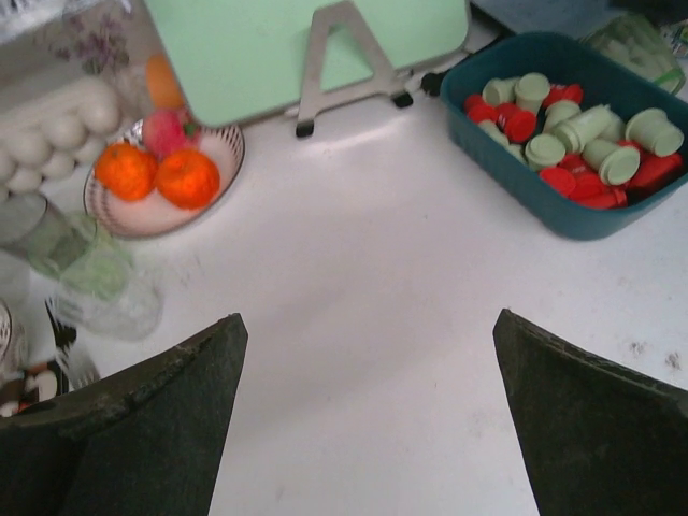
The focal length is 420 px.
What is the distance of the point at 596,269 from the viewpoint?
38.9 cm

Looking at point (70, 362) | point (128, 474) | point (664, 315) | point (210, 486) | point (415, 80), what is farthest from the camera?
point (415, 80)

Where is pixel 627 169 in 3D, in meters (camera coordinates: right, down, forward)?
(0.261, -0.083, 0.383)

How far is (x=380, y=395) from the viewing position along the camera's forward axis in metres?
0.37

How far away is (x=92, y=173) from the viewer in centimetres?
50.9

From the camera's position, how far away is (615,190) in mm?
385

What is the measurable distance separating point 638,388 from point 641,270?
375 millimetres

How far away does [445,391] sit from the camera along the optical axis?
1.178ft

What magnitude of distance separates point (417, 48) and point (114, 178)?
381mm

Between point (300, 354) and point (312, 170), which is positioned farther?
point (312, 170)

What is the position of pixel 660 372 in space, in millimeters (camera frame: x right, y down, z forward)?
(257, 91, 338)

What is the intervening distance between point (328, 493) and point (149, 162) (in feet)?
1.32

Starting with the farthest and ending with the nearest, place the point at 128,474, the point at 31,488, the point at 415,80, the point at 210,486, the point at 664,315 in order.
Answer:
1. the point at 415,80
2. the point at 664,315
3. the point at 210,486
4. the point at 128,474
5. the point at 31,488

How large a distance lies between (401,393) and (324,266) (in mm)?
152

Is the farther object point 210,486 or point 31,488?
point 210,486

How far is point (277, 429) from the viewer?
367 mm

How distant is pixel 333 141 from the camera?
526 mm

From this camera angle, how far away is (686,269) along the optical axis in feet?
1.23

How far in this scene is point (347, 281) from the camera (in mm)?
427

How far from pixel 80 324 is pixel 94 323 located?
0.093 ft

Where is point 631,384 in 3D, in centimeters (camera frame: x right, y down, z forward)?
(5.4, 2.4, 7.9)

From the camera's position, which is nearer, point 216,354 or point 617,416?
point 617,416

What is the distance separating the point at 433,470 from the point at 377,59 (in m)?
0.42
